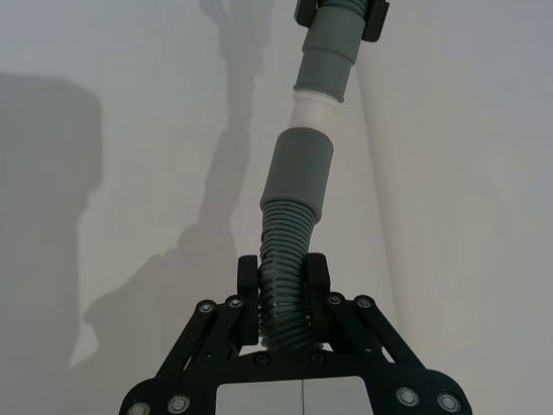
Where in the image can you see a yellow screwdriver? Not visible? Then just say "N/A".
N/A
Find the distance between the smooth socket cuff near (298, 176) and the camera. Answer in cm. Not visible? Then just say "N/A".
16.8
Of the spot at pixel (386, 216) and the spot at pixel (427, 399), which has the smaller depth?
spot at pixel (427, 399)
What is the depth value of the spot at pixel (176, 97) in cm?
21.8
